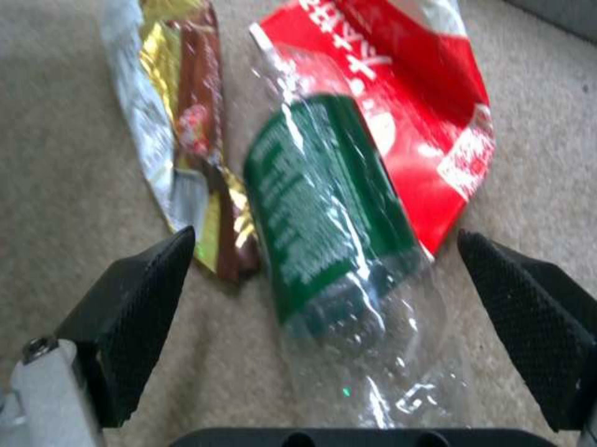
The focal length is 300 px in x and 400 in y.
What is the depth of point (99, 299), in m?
0.076
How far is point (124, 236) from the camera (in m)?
0.159
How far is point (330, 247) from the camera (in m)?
0.097
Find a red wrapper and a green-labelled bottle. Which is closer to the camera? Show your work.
Red wrapper: pixel (429, 105), depth ≈ 16.3 cm
Green-labelled bottle: pixel (324, 218), depth ≈ 10.0 cm
Compare the depths: 10.0 < 16.3
Closer to the camera: green-labelled bottle
